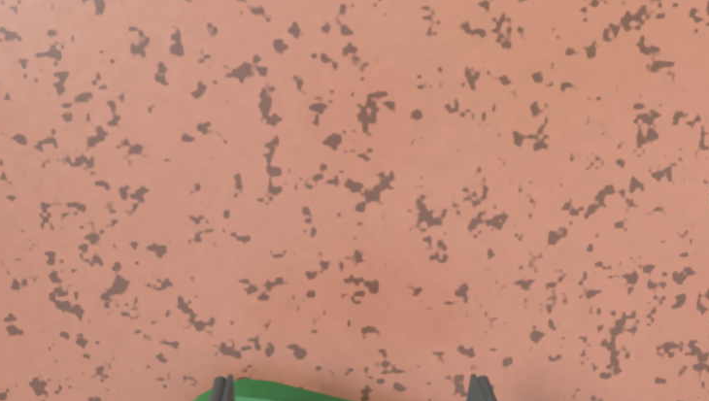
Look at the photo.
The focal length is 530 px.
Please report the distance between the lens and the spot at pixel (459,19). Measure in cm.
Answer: 15.3 centimetres.
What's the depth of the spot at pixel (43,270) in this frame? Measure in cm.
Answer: 16.4 centimetres.
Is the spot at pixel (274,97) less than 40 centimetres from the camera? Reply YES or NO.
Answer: YES.
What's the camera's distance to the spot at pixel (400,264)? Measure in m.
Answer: 0.163 metres.
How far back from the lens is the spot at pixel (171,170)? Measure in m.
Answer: 0.160 metres.
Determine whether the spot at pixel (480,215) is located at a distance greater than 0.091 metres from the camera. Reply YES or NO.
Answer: YES.
